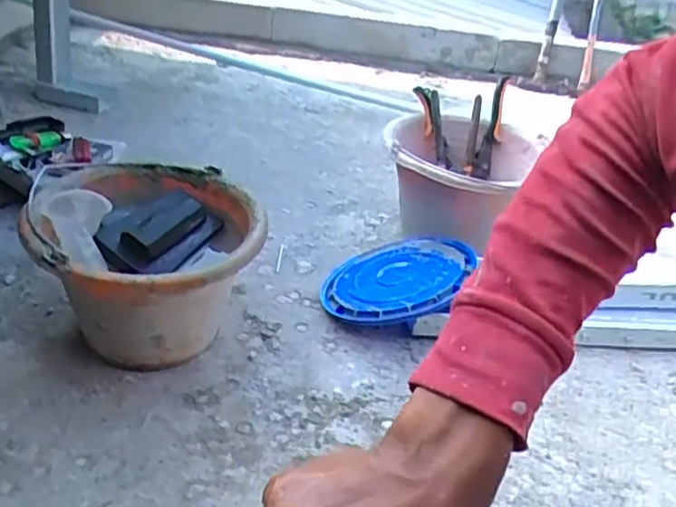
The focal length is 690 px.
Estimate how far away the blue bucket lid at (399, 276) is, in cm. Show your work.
Edge pixels: (321, 304), (478, 259)
Physical size ≈ 21.5 cm
Apparent size = √((478 − 321)² + (304 − 259)²) = 163 px
Depth = focal length × physical size ÷ apparent size = 690 × 21.5 ÷ 163 = 91.0 cm
